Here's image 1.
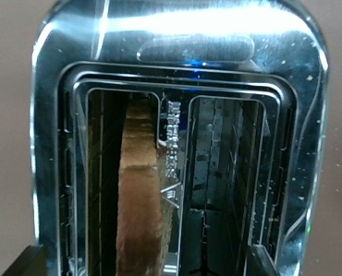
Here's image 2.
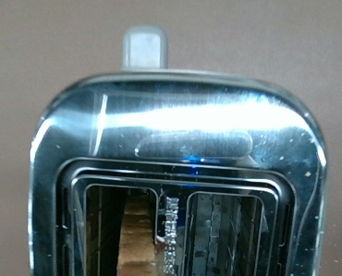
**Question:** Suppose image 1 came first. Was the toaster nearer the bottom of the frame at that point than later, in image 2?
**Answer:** no

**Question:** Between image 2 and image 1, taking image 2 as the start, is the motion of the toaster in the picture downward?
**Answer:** no

